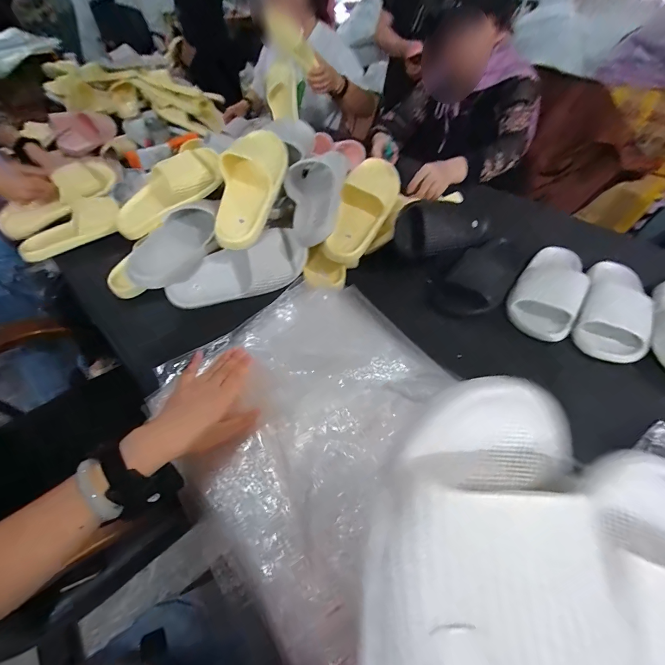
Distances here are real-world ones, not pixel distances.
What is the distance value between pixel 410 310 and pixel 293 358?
0.299 meters

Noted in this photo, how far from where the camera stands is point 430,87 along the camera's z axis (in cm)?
117.1

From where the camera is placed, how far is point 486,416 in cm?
19.6

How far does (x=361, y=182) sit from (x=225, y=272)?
315 mm

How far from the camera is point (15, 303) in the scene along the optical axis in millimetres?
891

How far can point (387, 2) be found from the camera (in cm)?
134.5

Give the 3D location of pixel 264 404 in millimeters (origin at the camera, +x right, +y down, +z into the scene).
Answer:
(-89, 93, 467)

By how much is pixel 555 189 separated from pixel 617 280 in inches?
33.97

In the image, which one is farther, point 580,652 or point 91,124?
point 91,124

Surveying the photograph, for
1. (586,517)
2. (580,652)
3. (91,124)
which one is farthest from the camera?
(91,124)

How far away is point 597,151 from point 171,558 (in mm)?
1834

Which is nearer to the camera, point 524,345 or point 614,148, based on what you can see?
point 524,345

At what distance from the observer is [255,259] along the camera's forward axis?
0.638 meters

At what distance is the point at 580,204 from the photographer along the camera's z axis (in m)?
1.294

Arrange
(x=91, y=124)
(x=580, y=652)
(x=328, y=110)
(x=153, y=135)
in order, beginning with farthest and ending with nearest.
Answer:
1. (x=328, y=110)
2. (x=91, y=124)
3. (x=153, y=135)
4. (x=580, y=652)

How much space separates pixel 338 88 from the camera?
4.187 ft

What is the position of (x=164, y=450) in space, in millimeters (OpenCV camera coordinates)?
(-196, 136, 416)

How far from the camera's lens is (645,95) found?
5.472 feet

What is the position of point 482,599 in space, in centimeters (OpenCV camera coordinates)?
(6.3, 11.3, 15.3)

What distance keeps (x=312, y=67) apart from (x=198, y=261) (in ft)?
2.986

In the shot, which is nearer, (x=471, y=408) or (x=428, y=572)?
(x=428, y=572)

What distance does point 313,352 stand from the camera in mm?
515

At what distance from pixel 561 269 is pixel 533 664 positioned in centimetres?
63.9
